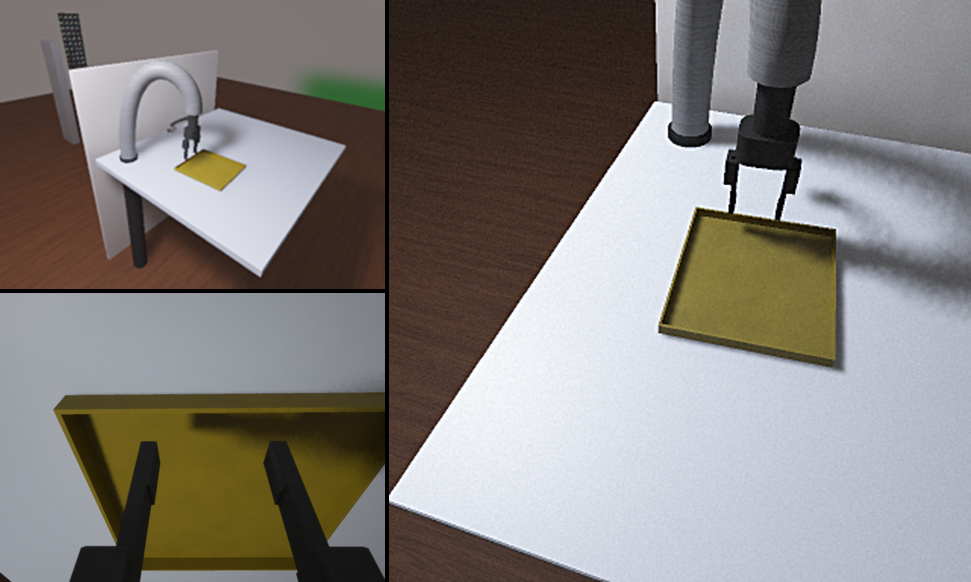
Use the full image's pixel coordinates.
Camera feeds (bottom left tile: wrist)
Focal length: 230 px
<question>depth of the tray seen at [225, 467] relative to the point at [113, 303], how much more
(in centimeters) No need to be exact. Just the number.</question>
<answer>8</answer>
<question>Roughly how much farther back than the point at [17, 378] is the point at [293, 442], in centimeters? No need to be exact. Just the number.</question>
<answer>3</answer>
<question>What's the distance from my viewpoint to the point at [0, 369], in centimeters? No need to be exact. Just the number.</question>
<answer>15</answer>
